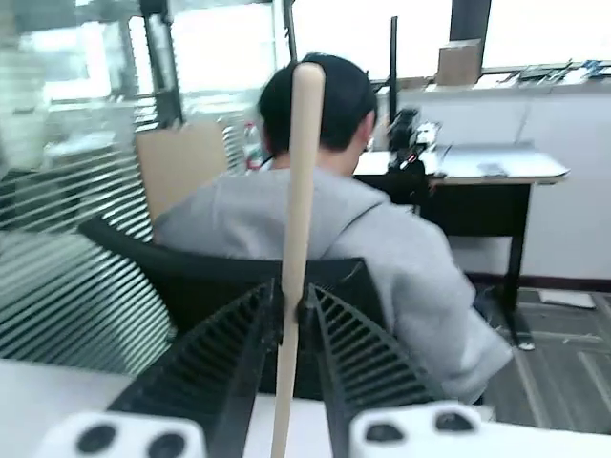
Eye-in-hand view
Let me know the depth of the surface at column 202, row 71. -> 59.8 inches.
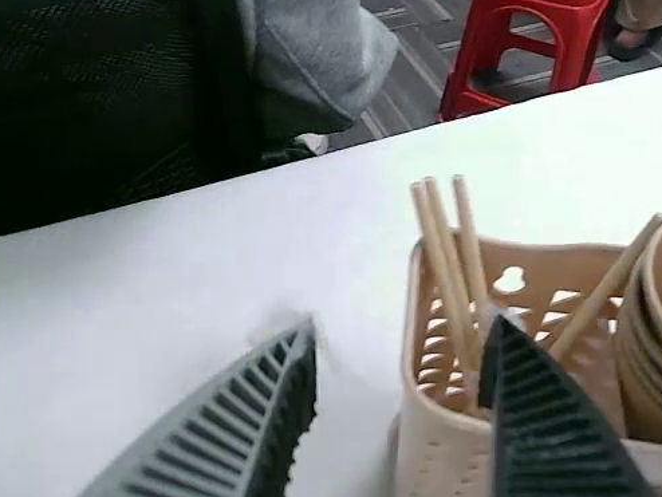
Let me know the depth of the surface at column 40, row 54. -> 16.2 inches.
